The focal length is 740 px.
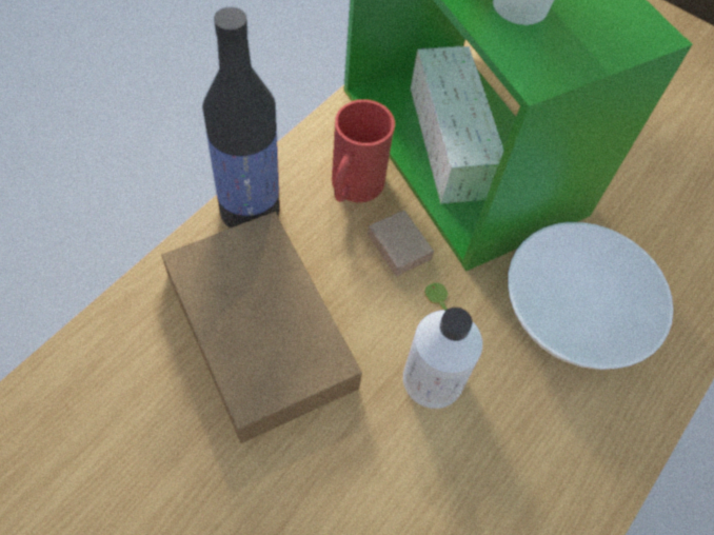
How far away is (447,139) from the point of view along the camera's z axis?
2.920 feet

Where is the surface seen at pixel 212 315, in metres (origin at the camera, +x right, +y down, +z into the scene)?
(-0.155, 0.051, 0.792)

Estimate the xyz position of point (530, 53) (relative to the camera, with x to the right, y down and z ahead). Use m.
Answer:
(0.161, -0.199, 0.680)

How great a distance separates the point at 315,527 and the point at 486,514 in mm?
173

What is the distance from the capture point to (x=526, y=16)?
2.262 feet

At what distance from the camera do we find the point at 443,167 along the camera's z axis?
90.1 cm

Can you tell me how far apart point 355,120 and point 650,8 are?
0.350m

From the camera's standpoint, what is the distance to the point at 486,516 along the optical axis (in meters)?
0.752

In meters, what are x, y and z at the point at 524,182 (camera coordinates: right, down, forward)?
(0.176, -0.089, 0.771)

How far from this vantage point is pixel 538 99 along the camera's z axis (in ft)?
2.133

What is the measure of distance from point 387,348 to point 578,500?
10.11 inches

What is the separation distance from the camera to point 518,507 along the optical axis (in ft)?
2.488

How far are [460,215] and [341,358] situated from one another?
10.42 inches

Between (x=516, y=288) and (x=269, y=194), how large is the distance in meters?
0.306

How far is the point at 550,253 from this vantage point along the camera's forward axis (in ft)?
2.902

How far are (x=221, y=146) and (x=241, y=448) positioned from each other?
1.033ft

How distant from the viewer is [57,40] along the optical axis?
225.4 centimetres

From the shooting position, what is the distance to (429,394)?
77.5 centimetres
